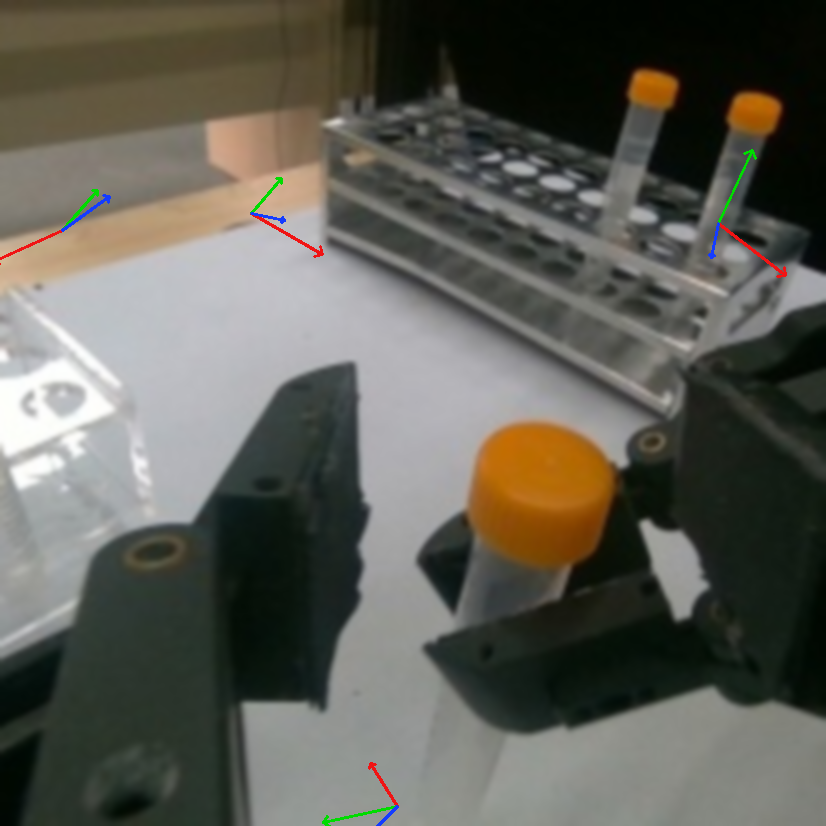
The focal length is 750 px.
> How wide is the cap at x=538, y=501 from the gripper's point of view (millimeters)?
20
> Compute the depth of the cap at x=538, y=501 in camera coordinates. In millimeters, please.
105
